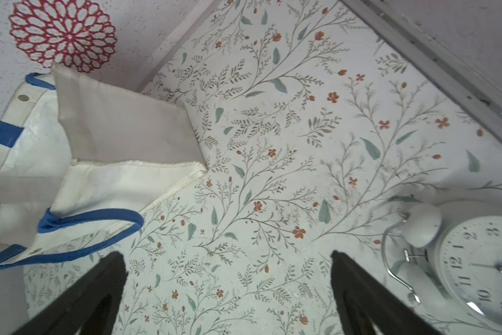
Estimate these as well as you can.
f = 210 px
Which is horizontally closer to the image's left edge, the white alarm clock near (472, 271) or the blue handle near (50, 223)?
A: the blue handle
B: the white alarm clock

A

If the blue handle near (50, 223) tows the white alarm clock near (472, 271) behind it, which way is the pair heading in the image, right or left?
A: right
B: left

B

